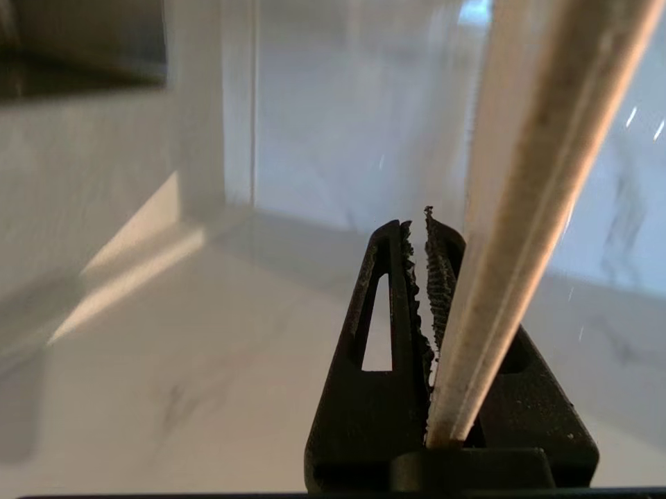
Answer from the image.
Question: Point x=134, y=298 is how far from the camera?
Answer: Approximately 45.3 centimeters.

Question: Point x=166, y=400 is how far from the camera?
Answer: Approximately 34.0 centimeters.

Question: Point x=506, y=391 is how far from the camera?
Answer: Approximately 7.5 centimeters.

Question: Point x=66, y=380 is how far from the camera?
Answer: Approximately 35.3 centimeters.

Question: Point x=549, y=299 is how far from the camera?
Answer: Approximately 50.5 centimeters.

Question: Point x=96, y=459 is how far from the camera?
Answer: Approximately 29.5 centimeters.

